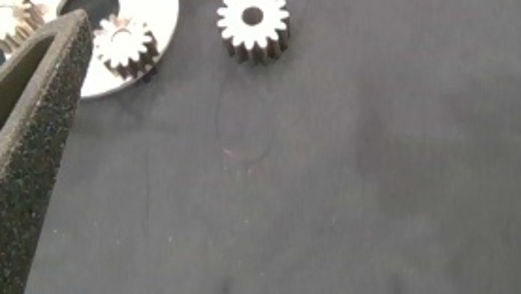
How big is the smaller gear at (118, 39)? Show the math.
Physical span ~ 5.0 cm
Opposite edges: (102, 22), (149, 70)
Span in pixels = sqrt((149 - 102)**2 + (70 - 22)**2) = 67 px
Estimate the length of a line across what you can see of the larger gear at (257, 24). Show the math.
Physical span ~ 4.8 cm
Opposite edges: (219, 24), (286, 24)
Span in pixels = 286 - 219 = 67 px
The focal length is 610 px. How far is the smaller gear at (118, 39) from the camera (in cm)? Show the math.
Distance = focal length * physical span / span in pixels = 610 * 5.0 / 67 = 45.5 cm
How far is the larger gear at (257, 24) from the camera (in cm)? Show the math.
Distance = focal length * physical span / span in pixels = 610 * 4.8 / 67 = 43.7 cm
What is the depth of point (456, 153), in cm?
41.3
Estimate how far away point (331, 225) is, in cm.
40.0
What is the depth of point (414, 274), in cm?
38.4
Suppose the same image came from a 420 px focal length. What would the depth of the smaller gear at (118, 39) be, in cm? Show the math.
Distance = focal length * physical span / span in pixels = 420 * 5.0 / 67 = 31.3 cm
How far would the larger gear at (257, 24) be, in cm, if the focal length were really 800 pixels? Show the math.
Distance = focal length * physical span / span in pixels = 800 * 4.8 / 67 = 57.3 cm
